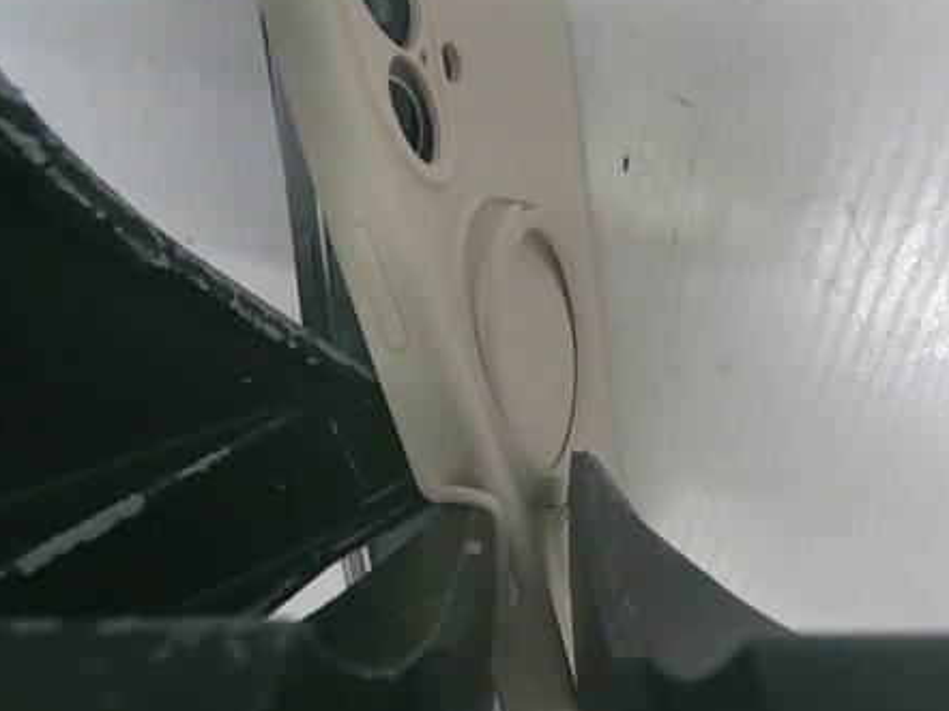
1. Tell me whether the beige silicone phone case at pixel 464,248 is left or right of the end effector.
Left
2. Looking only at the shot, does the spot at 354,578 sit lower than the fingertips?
Yes
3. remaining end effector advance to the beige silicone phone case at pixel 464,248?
~1.3 cm
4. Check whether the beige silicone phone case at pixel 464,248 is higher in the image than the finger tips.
Yes
